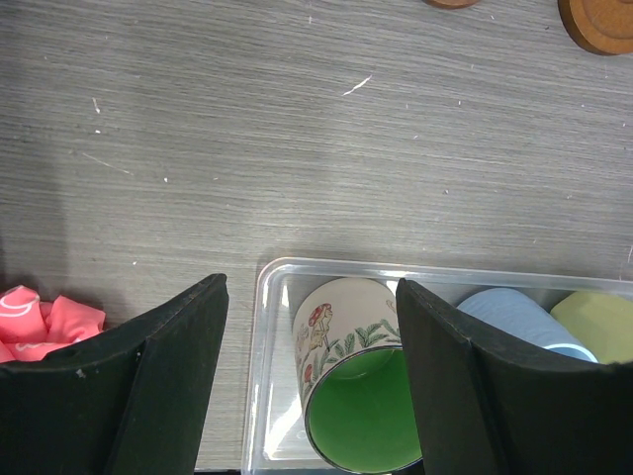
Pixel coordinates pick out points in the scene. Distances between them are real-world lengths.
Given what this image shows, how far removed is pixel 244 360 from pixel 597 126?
367mm

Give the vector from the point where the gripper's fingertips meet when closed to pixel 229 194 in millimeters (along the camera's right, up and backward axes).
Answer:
(-65, 52, -152)

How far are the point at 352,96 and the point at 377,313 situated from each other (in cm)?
16.1

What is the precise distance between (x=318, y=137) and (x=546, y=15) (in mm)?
196

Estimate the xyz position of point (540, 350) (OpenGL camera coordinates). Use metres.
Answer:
(0.047, -0.023, -0.080)

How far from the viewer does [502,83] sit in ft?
0.995

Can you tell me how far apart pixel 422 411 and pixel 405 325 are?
0.030 meters

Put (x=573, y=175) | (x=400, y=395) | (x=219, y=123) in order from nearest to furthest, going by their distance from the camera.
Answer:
(x=219, y=123) < (x=400, y=395) < (x=573, y=175)

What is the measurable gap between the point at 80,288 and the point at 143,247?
0.062 metres

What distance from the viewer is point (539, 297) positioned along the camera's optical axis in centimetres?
36.8

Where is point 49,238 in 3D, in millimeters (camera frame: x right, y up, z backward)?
(-204, 0, -293)

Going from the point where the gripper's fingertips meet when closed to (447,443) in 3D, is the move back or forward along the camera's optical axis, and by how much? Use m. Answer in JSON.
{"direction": "back", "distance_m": 0.057}

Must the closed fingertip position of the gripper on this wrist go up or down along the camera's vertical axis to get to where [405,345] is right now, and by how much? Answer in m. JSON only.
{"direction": "down", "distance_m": 0.020}

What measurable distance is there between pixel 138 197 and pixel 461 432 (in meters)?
0.277

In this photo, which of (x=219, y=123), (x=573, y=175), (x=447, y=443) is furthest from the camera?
(x=573, y=175)

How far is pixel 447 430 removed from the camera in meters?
0.093

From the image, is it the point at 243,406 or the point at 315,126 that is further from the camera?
the point at 243,406

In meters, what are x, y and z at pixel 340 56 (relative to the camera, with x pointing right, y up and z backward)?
(0.017, 0.133, -0.281)

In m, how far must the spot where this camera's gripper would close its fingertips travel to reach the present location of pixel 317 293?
0.179

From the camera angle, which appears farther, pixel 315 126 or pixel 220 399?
pixel 220 399

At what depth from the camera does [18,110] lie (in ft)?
0.865

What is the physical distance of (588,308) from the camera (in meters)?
0.347

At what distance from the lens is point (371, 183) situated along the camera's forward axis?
314mm

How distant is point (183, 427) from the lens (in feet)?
0.331

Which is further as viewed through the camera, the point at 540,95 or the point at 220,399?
the point at 220,399

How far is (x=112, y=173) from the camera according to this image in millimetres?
285

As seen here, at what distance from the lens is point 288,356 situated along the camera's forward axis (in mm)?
355
